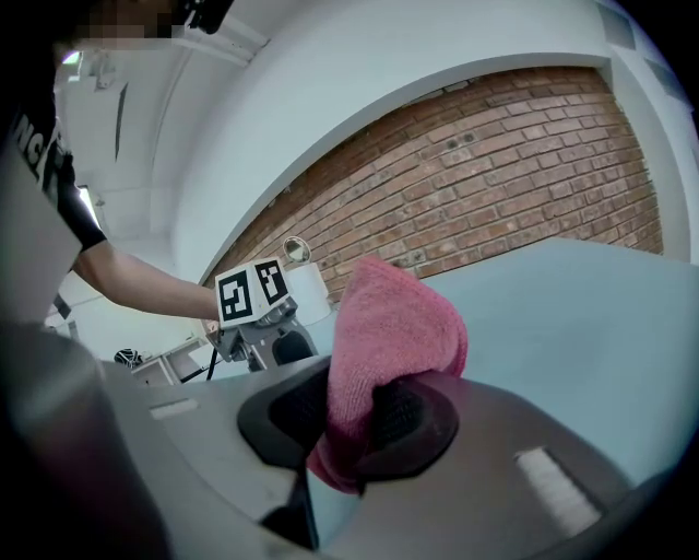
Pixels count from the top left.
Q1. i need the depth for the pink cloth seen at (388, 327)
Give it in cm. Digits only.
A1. 8.9

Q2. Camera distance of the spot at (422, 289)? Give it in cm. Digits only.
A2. 9.6

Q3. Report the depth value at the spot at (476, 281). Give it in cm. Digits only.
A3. 35.9

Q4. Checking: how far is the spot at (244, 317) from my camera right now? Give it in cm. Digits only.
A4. 16.0

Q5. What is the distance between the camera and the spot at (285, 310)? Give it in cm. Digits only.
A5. 20.9

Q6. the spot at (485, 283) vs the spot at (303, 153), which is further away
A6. spot at (303, 153)

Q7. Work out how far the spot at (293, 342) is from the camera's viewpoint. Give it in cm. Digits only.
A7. 23.9

